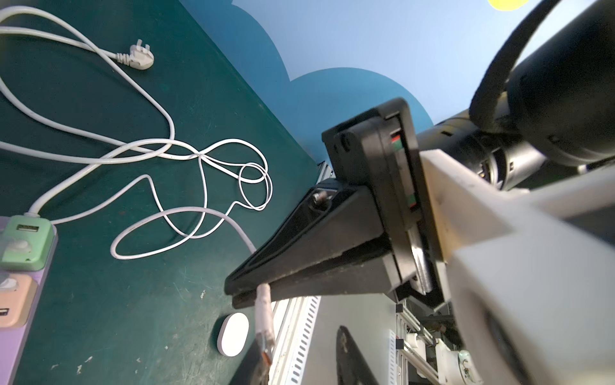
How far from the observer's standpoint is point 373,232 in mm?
100

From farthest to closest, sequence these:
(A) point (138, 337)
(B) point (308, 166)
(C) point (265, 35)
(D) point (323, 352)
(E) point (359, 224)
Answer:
(B) point (308, 166)
(C) point (265, 35)
(D) point (323, 352)
(A) point (138, 337)
(E) point (359, 224)

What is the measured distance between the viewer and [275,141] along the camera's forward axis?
592 millimetres

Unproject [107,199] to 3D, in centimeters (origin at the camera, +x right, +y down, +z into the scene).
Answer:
(-27.2, -1.3, 29.8)

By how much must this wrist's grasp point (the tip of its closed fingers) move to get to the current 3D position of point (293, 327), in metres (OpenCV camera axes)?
(-0.021, 0.179, 0.351)

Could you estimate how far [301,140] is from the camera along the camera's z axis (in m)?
0.688

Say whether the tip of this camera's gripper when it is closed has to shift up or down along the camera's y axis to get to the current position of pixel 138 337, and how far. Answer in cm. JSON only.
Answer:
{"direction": "down", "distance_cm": 10.4}

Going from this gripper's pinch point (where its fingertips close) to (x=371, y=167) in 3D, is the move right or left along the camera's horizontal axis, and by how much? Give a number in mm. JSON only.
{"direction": "right", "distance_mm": 29}

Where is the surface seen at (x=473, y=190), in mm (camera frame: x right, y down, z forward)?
(54, -6, 69)

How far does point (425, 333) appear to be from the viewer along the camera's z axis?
2.627 feet

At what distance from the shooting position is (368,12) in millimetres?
460

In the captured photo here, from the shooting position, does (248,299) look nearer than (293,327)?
Yes

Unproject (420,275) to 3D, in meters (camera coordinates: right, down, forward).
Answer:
(0.058, 0.031, 0.107)

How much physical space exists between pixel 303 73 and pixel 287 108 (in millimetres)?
98

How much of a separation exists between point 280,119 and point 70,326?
23.21 inches

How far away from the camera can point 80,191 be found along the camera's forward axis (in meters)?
0.281

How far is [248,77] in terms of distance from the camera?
23.62 inches

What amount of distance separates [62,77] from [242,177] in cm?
28.7

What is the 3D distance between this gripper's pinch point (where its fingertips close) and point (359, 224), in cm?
5.1

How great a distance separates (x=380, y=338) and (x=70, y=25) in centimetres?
91.4

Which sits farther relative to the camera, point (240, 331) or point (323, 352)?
point (323, 352)

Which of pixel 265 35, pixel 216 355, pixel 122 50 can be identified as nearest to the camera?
pixel 216 355

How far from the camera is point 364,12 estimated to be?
1.517 ft

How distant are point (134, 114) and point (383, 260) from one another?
0.441 m

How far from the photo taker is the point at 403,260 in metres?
0.102

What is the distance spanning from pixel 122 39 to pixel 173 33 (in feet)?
0.372

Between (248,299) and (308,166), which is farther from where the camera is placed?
(308,166)
